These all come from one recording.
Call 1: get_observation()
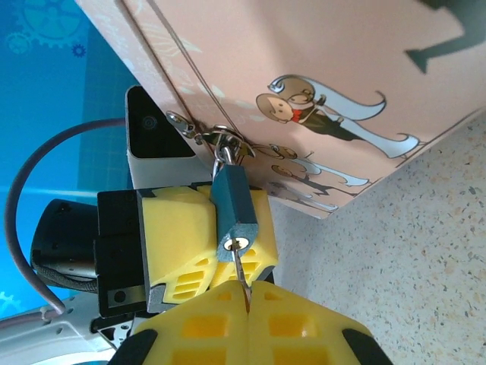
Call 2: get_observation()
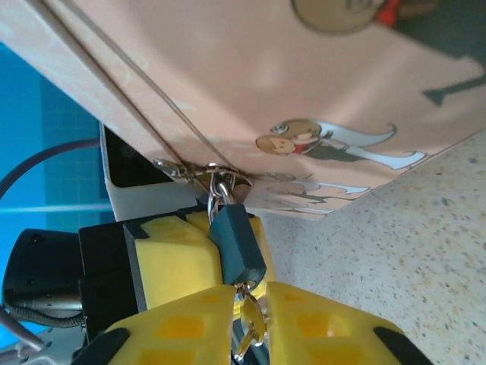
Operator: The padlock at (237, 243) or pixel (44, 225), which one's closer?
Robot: The padlock at (237, 243).
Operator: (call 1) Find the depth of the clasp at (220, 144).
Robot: Approximately 10.9 centimetres.
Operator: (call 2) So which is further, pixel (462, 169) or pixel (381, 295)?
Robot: Pixel (381, 295).
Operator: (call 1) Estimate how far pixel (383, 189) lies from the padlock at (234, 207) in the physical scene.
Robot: Approximately 19.1 centimetres.
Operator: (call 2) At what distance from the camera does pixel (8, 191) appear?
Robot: Approximately 62.4 centimetres.
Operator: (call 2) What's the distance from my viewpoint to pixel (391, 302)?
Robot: Approximately 20.2 centimetres.
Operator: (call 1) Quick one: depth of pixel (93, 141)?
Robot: Approximately 68.7 centimetres.
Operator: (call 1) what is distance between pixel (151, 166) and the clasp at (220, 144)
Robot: Approximately 7.9 centimetres.
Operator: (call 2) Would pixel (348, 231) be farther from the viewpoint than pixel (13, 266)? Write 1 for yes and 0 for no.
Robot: 1
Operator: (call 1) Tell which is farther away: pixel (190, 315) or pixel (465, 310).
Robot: Pixel (465, 310).
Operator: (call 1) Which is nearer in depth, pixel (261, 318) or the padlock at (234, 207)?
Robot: Pixel (261, 318).
